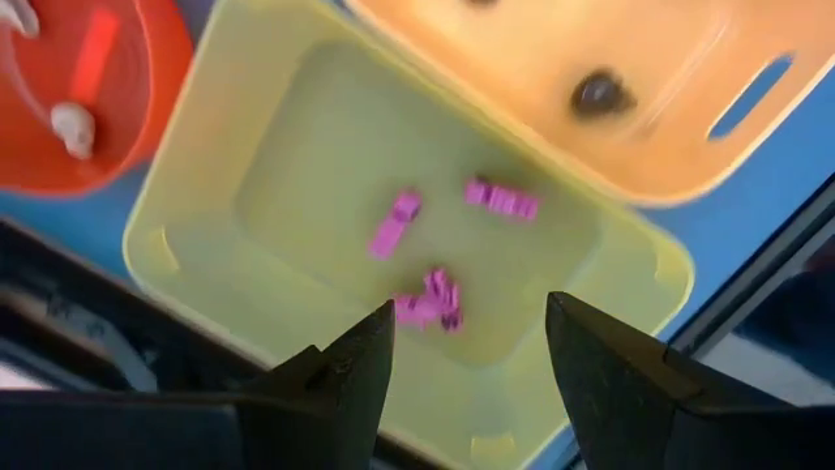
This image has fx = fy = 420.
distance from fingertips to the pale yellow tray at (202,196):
5.7 inches
